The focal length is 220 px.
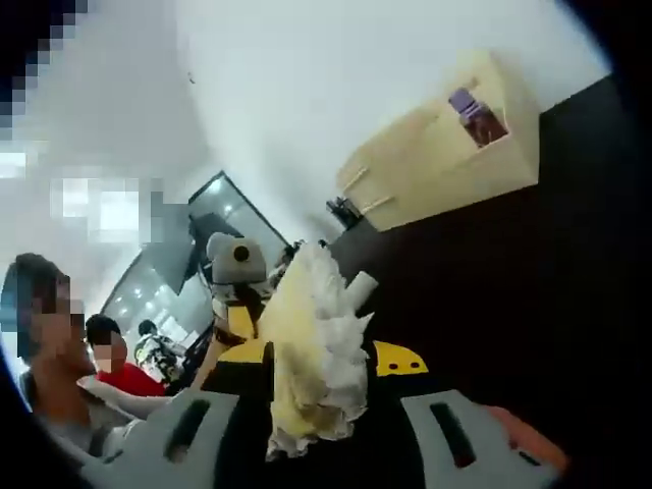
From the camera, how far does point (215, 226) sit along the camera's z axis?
138.2 cm

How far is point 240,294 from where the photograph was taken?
26.1 centimetres

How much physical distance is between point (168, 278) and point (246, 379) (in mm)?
1239

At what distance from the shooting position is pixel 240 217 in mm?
2631

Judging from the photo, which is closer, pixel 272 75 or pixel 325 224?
pixel 272 75

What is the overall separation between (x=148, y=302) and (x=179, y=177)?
5.596 ft

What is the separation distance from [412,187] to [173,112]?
2086 mm

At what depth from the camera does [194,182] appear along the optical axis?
7.770ft

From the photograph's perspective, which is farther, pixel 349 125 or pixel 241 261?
pixel 349 125

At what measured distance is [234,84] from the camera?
0.776 meters

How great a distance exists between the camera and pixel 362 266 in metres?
0.352

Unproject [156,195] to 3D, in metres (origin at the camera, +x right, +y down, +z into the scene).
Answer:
(-0.649, -0.190, 0.636)

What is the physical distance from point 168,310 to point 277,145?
8.406 feet

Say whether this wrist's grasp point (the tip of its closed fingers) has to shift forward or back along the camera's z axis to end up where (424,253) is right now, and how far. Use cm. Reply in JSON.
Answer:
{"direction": "forward", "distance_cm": 8.9}

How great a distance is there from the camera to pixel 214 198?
2.554 meters

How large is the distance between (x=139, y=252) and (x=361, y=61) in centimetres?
317.2

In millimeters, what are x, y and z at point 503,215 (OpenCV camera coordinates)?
(156, -25, 137)

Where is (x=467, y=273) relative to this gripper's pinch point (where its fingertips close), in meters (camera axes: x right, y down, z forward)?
(0.095, -0.033, 0.007)

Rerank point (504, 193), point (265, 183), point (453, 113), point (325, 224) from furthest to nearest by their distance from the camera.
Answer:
point (265, 183) → point (325, 224) → point (453, 113) → point (504, 193)

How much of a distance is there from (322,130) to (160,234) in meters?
0.809

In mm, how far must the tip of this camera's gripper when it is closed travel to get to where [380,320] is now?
66

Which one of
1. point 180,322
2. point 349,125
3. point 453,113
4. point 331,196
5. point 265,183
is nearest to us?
point 453,113

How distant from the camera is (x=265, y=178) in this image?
152.3 cm

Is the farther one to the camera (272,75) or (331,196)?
(331,196)

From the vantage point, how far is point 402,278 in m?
0.211

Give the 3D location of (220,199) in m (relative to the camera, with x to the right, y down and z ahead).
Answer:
(-1.360, -0.591, 2.574)

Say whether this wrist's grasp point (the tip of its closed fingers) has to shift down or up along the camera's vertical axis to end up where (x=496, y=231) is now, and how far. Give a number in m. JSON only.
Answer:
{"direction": "up", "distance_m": 0.065}
